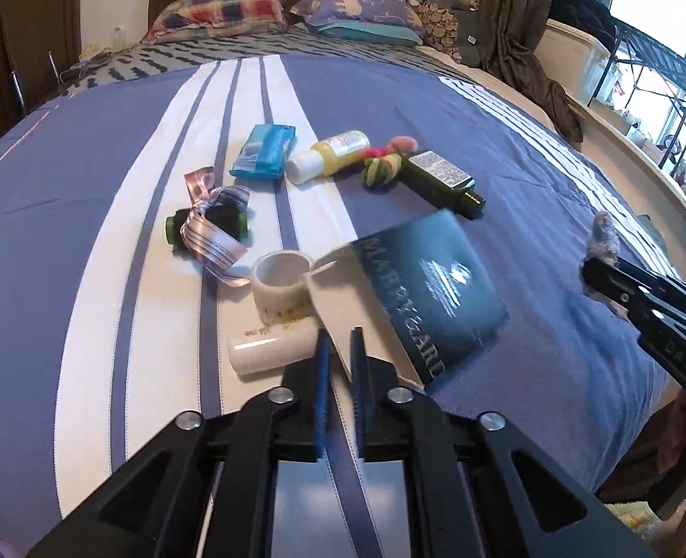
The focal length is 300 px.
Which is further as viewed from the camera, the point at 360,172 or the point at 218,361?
the point at 360,172

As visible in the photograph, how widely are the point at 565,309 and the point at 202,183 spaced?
0.909ft

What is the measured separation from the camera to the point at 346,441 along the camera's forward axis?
0.389ft

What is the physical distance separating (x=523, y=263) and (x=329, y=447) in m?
0.200

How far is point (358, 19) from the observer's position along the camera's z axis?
39.02 inches

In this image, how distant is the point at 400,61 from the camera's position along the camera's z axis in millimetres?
829

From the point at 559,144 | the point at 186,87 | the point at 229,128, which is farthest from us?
the point at 559,144

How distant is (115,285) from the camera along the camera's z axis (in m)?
0.150

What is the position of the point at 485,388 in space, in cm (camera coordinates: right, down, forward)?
(7.7, 6.0, 14.2)

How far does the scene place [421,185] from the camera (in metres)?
0.247

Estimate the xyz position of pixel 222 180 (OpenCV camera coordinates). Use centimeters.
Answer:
(-10.2, -8.2, 22.9)

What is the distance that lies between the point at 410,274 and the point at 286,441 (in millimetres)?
90

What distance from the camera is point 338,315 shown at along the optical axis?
125 mm

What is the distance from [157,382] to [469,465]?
0.452ft

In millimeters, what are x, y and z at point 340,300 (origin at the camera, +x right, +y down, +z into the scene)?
(-1, 9, 127)

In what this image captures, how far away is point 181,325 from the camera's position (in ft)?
0.472

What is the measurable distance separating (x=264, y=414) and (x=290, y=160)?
19.8cm

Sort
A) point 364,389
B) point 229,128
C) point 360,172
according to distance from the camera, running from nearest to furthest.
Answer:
point 364,389
point 360,172
point 229,128

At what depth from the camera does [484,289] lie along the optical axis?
0.147 m

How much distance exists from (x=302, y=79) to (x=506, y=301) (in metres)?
0.500

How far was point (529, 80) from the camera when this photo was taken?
83.5 cm

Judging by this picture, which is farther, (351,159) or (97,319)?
(351,159)

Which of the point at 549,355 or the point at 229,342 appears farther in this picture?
the point at 549,355
